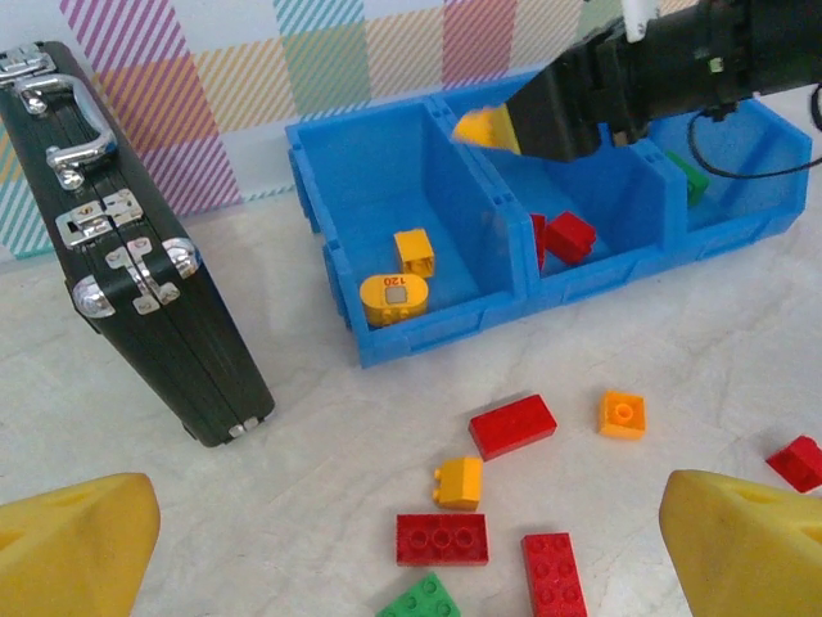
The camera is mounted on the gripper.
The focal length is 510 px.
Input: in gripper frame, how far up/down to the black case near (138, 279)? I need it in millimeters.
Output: Down by 25 mm
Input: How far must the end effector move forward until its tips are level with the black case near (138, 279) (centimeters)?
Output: About 16.6 cm
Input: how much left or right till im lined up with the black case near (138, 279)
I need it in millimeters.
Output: Left by 134 mm
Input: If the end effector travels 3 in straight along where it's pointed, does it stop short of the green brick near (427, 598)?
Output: Yes
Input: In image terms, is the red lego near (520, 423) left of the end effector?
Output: No
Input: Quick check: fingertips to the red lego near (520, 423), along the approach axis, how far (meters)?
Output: About 0.255 m
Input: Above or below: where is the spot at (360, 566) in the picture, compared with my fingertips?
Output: Below
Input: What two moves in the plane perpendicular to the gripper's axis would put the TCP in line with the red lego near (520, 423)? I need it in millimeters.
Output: Right by 94 mm / down by 187 mm
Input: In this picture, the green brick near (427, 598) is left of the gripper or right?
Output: Right
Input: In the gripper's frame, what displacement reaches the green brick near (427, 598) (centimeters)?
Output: Right by 1.5 cm / down by 24.6 cm / forward by 14.8 cm
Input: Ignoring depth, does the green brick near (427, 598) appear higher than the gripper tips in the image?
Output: No
